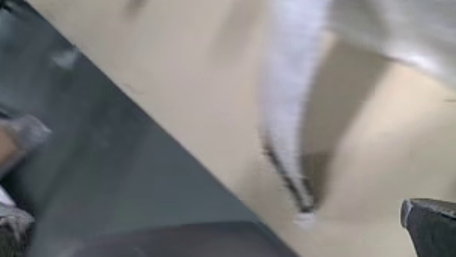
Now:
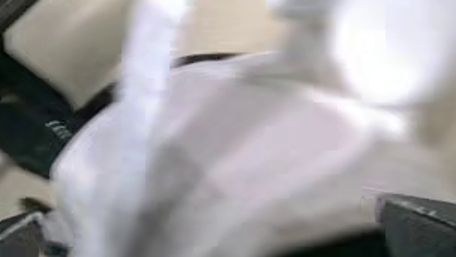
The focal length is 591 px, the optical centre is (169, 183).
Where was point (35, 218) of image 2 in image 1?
on the gripper
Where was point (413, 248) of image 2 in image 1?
on the gripper
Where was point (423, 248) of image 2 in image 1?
on the gripper
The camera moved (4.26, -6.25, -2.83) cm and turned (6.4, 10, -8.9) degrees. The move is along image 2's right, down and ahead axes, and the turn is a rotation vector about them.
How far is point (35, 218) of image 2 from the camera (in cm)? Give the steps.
Match in image 1: it moves with the camera, so can't triangulate
Depth ≈ 10.2 cm
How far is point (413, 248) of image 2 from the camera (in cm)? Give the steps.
Match in image 1: it moves with the camera, so can't triangulate
Depth ≈ 8.7 cm
